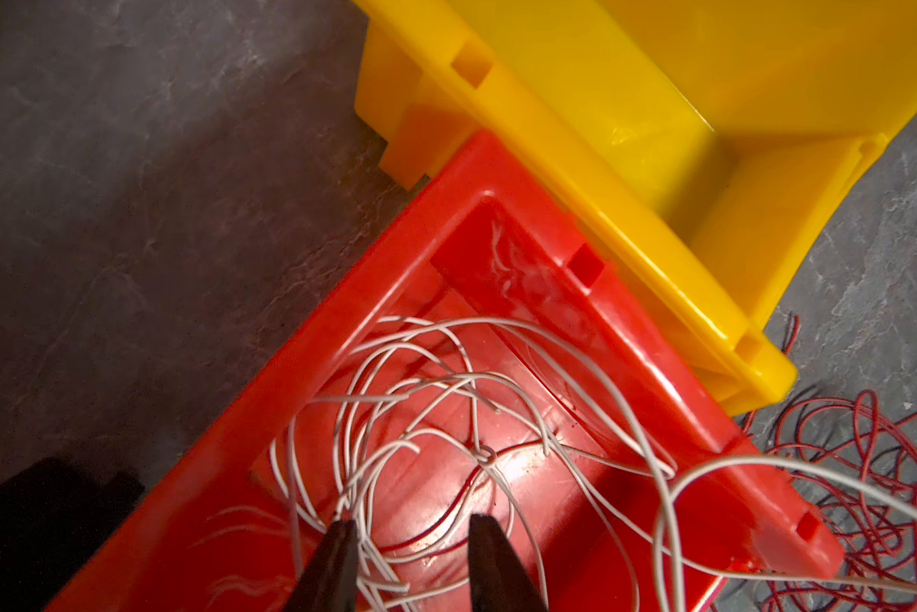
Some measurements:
Q: Tell me whether the jaws would still fall short of the yellow bin at x=697, y=86 once pushed 30 cm along their axis.
A: no
Q: Identify whether the yellow bin at x=697, y=86 is left or right of the gripper in the image.
A: right
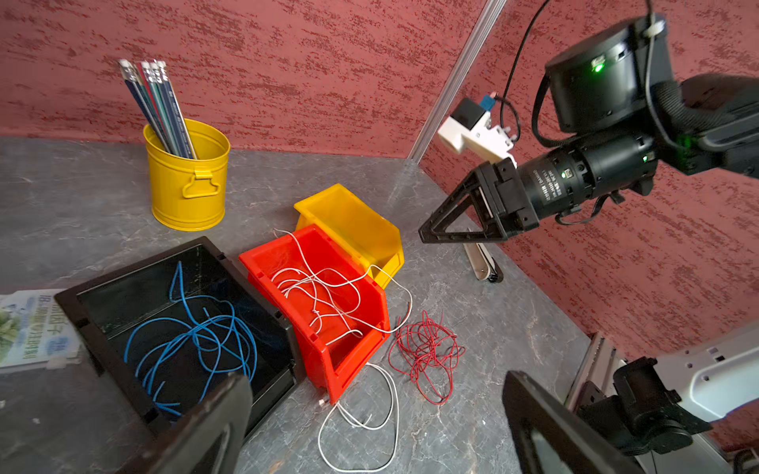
Q: Tell me whether the jaws would still fall short of the black rectangular plastic bin at x=122, y=298 once pushed 20 cm along their axis.
A: no
Q: Identify whether the black rectangular plastic bin at x=122, y=298 is left or right of the gripper in the image.
A: left
